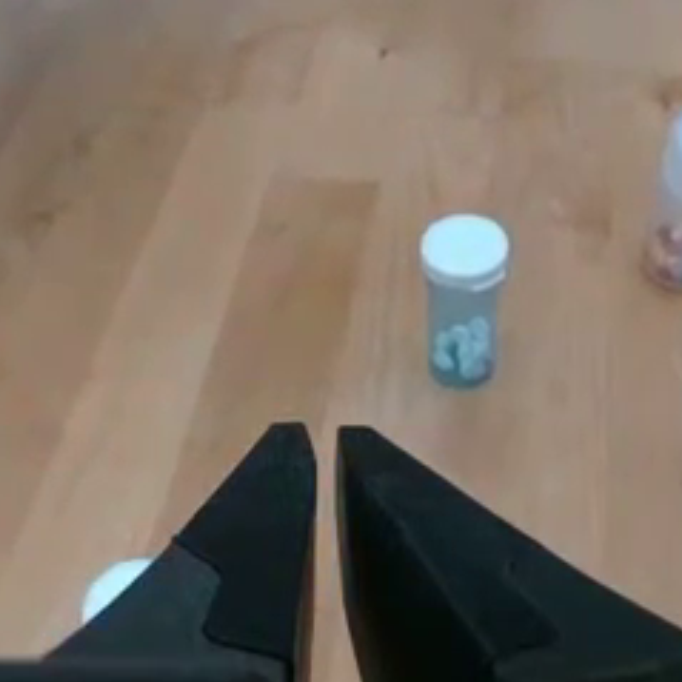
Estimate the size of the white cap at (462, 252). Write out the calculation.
Actual span ≈ 2.4 cm
Edges: (423, 252), (506, 252)
Apparent span = 506 - 423 = 83 px
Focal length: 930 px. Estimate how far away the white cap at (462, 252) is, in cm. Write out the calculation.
Distance from the camera = focal length × actual span / apparent span = 930 × 2.4 / 83 = 26.9 cm
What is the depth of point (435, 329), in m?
0.30
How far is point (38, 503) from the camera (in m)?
0.32
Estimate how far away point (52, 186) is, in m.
0.43
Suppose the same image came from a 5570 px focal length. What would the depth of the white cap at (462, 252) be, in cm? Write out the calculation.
Distance from the camera = focal length × actual span / apparent span = 5570 × 2.4 / 83 = 161.1 cm
